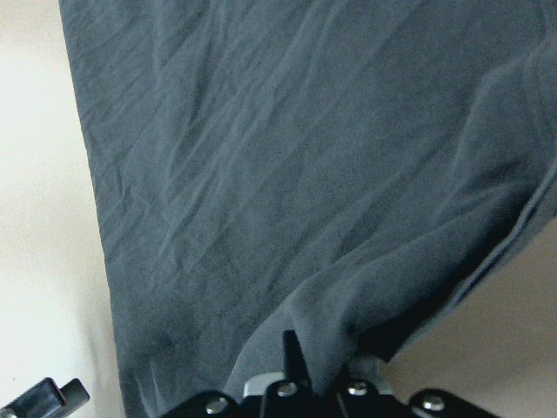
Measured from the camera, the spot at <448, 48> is 20.1 cm away.
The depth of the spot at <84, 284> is 36.9 cm.
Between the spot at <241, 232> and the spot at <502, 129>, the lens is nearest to the spot at <502, 129>.
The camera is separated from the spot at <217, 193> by 28.6 cm.
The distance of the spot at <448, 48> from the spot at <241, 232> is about 16.4 cm.
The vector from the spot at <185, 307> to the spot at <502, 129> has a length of 24.0 cm.
